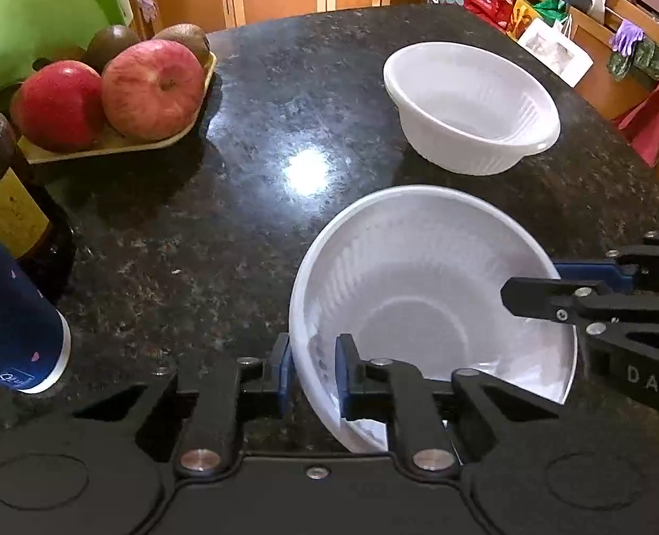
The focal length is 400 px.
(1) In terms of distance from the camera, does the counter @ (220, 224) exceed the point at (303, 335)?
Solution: Yes.
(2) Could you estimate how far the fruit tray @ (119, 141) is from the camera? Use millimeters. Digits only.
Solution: 280
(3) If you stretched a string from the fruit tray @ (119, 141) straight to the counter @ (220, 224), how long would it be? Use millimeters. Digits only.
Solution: 128
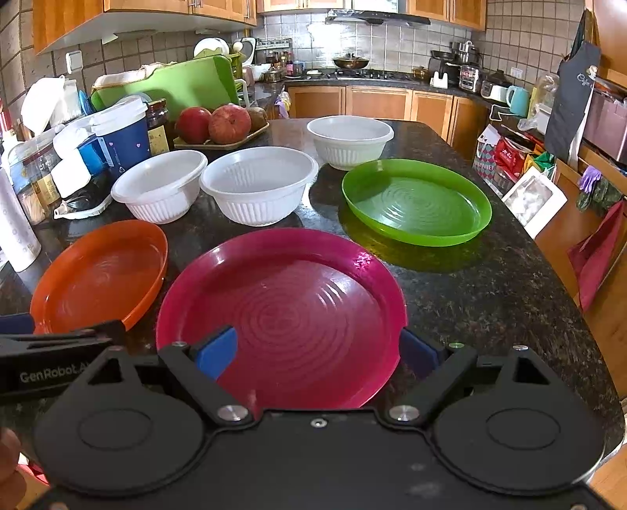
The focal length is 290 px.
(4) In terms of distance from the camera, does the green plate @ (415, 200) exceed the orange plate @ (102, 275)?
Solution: Yes.
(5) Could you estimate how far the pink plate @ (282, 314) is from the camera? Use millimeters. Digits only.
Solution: 227
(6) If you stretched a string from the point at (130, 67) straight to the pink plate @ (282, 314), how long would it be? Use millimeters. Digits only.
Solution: 1506
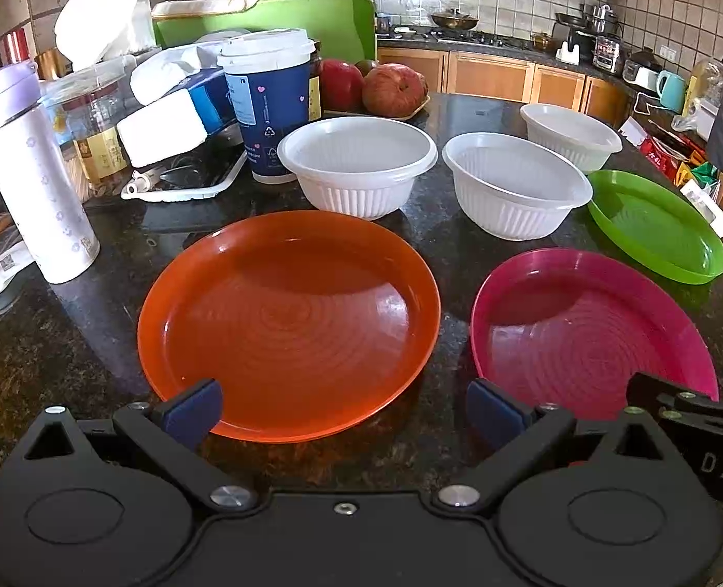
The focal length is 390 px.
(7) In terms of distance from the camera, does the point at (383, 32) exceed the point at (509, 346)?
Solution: Yes.
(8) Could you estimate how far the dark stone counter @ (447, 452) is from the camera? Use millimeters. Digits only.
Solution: 183
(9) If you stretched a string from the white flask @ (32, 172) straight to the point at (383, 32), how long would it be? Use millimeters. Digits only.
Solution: 2688
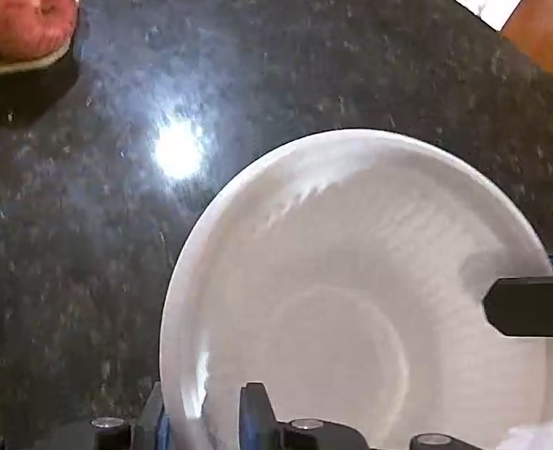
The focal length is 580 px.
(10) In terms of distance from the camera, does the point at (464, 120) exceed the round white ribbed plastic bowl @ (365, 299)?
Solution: Yes.
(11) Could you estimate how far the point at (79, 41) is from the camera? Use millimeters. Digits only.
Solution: 512
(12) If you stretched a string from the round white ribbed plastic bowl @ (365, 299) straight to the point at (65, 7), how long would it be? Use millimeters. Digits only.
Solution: 397
